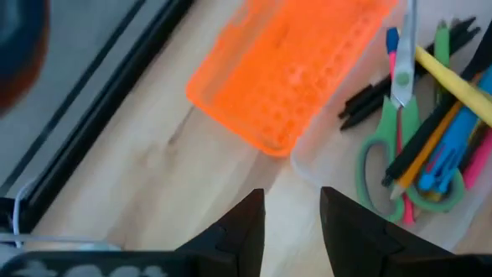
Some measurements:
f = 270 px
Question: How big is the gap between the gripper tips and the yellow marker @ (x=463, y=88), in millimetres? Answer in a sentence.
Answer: It's 169 mm.

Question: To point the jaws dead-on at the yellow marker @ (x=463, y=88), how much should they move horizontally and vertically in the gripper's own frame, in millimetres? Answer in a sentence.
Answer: Move the gripper 130 mm to the right and 34 mm up.

